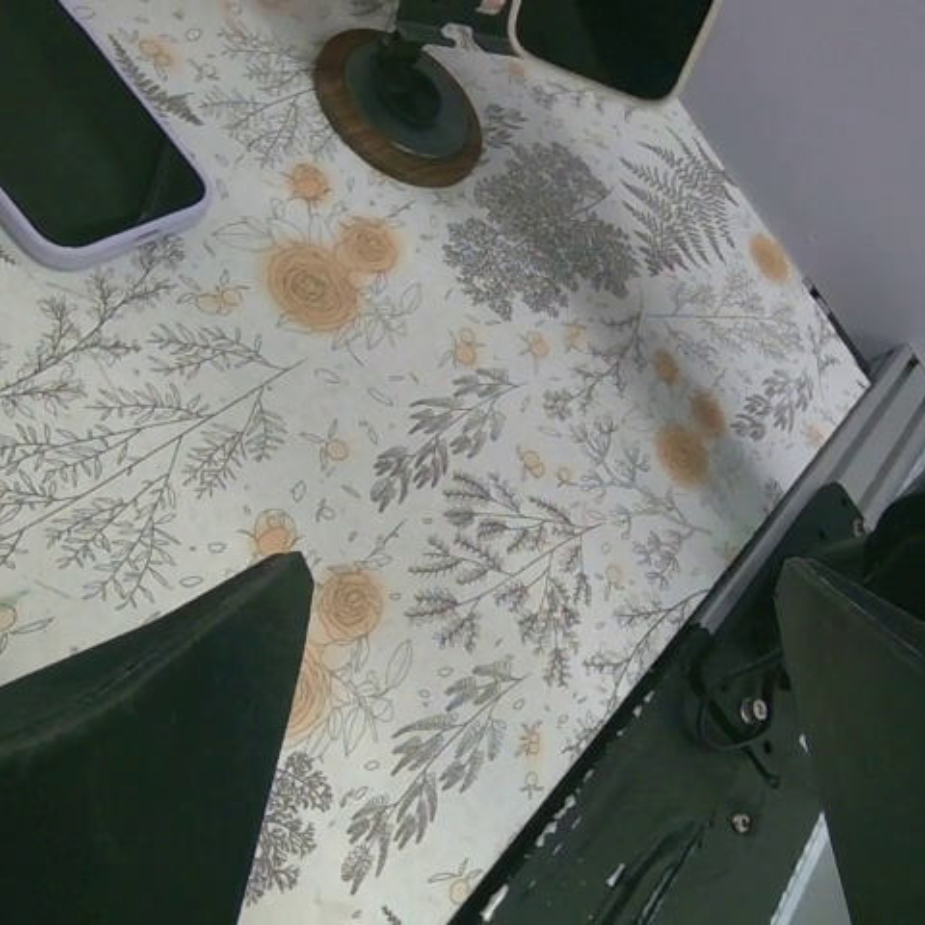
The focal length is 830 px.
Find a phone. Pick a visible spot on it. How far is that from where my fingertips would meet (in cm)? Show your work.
Where the fingertips would meet: pixel (547, 575), depth ≈ 14.9 cm
Phone: pixel (625, 43), depth ≈ 31.0 cm
Forward = object depth - fingertip depth = 31.0 - 14.9 = 16.1 cm
Right of the fingertips ≈ 2.7 cm
Down from the fingertips ≈ -18.0 cm
Distance = √(forward² + right² + down²) = √(16.1² + 2.7² + (-18.0)²) = 24.3 cm
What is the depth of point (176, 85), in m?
0.359
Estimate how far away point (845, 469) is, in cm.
56.7
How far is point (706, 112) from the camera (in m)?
0.681
